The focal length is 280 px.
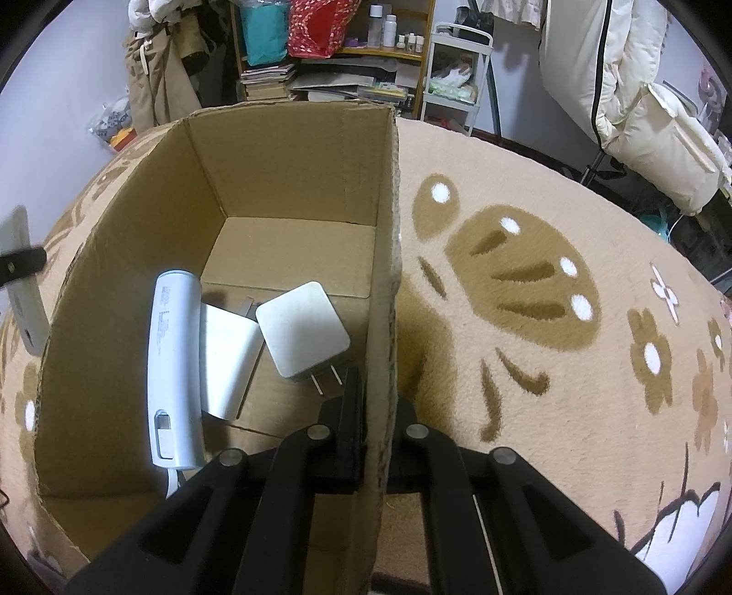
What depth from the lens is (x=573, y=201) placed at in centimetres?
30.6

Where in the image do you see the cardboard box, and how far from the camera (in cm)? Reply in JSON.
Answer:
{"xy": [284, 174], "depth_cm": 18.6}

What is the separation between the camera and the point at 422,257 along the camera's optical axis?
22.6cm

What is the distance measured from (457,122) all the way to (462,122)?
38mm

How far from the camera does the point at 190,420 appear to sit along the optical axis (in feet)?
0.372

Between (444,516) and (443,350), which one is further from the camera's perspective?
(443,350)

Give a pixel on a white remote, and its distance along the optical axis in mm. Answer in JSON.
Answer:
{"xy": [174, 366], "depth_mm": 118}

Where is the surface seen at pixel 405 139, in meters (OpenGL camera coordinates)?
(0.049, 0.217, -0.323)

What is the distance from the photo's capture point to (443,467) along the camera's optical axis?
6.2cm

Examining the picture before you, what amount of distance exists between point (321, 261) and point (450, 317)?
0.348 feet

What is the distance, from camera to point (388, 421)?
0.071m

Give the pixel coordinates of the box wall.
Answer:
[382,298]

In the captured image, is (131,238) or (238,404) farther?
(238,404)

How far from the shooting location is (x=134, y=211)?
11.2 cm

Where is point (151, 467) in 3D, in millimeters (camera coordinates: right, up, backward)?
(-147, -109, -127)

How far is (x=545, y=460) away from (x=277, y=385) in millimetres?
195

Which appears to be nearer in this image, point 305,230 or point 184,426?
point 184,426

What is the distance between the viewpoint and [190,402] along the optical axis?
0.389 ft

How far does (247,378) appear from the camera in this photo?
16.4 cm

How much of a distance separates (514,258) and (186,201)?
0.276 meters
